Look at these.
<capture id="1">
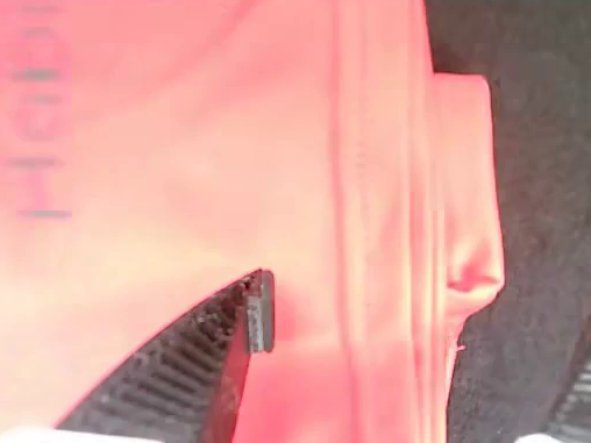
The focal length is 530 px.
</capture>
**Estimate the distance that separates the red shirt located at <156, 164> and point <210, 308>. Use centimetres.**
It comes to 5.1 centimetres.

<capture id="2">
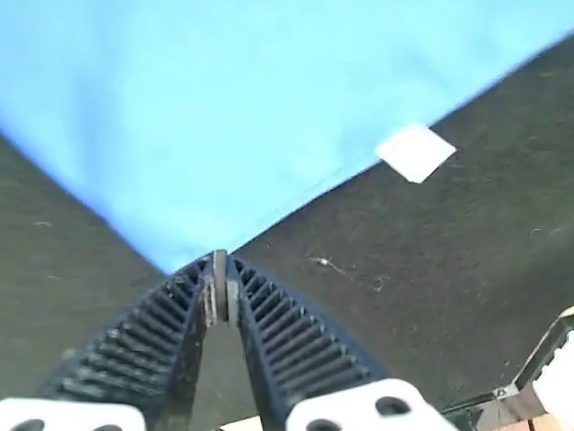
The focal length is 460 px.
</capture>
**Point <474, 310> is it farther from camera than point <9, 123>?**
yes

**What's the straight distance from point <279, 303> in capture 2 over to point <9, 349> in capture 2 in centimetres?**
It's about 17.3 centimetres.

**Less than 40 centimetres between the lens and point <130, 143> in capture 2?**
yes

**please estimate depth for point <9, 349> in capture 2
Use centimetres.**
21.5 centimetres from the camera.

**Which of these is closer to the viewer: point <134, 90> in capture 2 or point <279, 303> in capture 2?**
Point <279, 303> in capture 2, it seems.

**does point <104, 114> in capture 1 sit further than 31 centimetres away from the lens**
no

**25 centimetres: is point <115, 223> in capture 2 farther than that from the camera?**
no

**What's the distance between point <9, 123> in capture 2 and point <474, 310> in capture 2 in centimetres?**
Best guess: 22.2 centimetres.

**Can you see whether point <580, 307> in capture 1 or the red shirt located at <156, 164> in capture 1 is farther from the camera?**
Point <580, 307> in capture 1 is further away.

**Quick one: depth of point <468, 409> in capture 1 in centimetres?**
About 17.7 centimetres from the camera.

